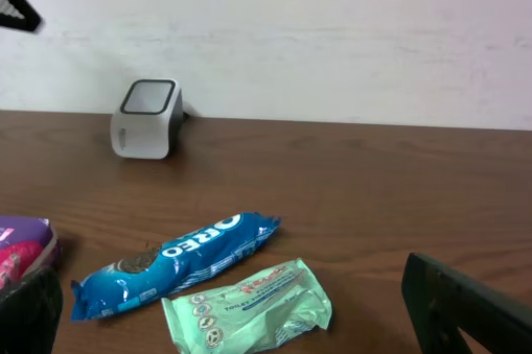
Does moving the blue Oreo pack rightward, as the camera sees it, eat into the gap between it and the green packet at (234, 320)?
yes
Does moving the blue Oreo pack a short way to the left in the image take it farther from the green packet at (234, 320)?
yes
